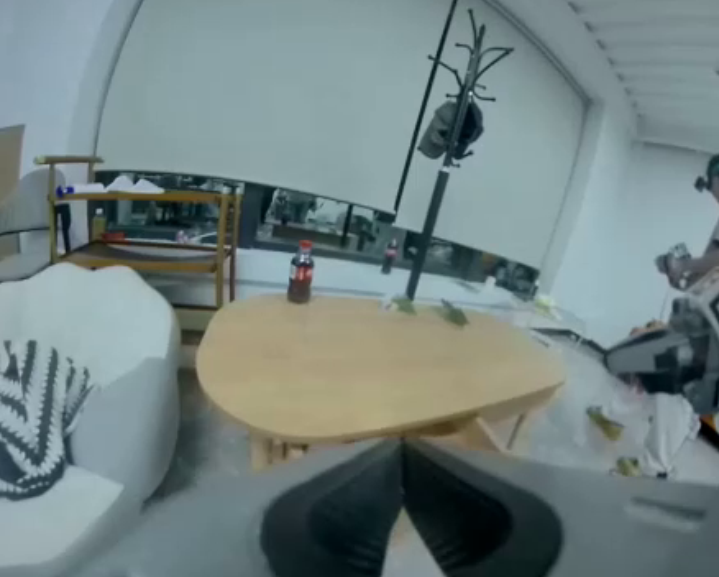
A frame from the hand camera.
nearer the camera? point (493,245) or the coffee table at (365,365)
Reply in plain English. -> Of the coffee table at (365,365) and point (493,245), the one nearer the lens is the coffee table at (365,365).
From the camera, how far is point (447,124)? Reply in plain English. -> From where the picture was taken, point (447,124) is about 95 centimeters away.
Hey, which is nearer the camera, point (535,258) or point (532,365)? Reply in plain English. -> Weighing point (535,258) against point (532,365) for camera distance, the nearer is point (532,365).
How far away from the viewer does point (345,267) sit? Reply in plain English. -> The camera sees point (345,267) at a depth of 150 centimeters.
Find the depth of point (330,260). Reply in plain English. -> Point (330,260) has a depth from the camera of 155 centimeters.
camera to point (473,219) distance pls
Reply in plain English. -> Seen from the camera, point (473,219) lies at a depth of 168 centimeters.
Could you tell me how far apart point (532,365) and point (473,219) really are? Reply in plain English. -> The distance of point (532,365) from point (473,219) is about 139 centimeters.
